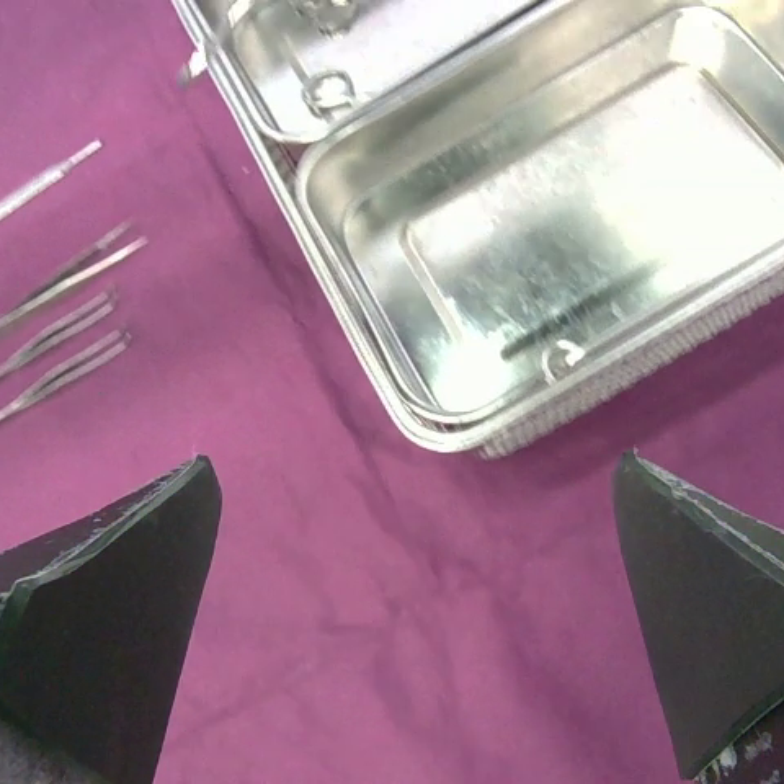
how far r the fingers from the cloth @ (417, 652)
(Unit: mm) 181
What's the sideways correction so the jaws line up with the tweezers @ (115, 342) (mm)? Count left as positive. 168
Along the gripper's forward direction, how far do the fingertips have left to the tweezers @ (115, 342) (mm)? 187
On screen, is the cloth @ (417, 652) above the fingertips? no
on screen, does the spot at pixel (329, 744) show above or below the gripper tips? below
